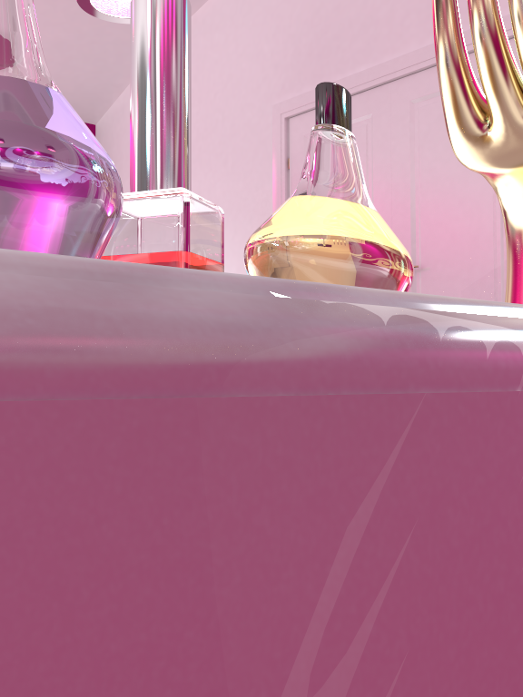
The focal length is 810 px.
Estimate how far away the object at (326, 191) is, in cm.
27.1
